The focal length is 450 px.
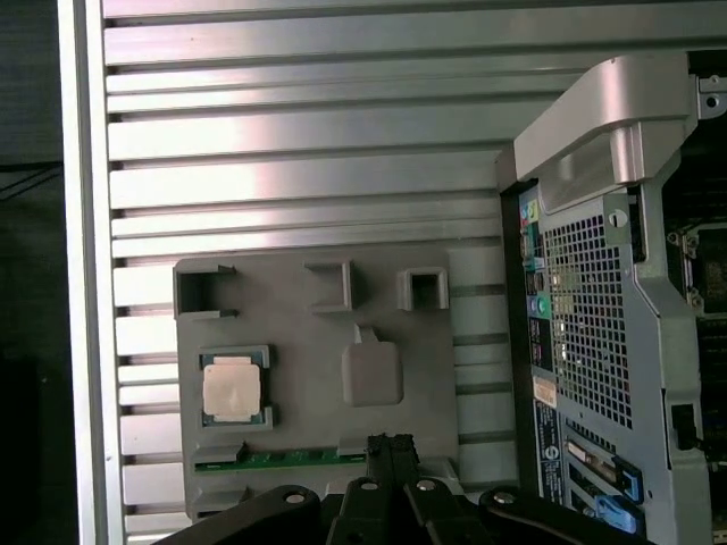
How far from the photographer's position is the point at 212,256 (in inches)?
14.41

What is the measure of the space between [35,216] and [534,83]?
4.322 ft

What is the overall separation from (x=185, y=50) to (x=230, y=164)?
10.3cm

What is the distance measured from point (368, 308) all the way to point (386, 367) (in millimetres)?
143

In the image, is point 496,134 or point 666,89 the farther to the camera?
point 496,134

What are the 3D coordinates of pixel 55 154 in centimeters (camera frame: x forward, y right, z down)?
(121.5, -83.5, -33.3)

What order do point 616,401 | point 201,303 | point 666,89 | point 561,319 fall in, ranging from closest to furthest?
point 666,89 → point 616,401 → point 561,319 → point 201,303

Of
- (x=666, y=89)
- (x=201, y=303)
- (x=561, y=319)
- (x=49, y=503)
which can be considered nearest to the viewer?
(x=666, y=89)

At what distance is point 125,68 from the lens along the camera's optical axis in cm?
37.1

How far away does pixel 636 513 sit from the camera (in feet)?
0.72

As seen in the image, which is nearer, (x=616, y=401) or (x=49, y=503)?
(x=616, y=401)

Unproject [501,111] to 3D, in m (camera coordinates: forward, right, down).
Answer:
(0.372, 0.116, -0.137)

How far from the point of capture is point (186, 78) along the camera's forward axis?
0.37 m

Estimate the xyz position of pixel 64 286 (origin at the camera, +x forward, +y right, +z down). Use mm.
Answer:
(1194, -795, 26)

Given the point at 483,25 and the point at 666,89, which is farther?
the point at 483,25

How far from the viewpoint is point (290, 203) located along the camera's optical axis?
36.7 centimetres

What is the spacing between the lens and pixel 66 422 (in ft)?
3.86

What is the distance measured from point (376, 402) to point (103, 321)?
262 millimetres

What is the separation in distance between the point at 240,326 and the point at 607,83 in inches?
11.39

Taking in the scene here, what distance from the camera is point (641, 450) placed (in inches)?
8.46

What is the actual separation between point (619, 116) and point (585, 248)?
8.1 centimetres

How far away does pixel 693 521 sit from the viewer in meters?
0.20

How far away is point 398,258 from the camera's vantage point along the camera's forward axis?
0.36m
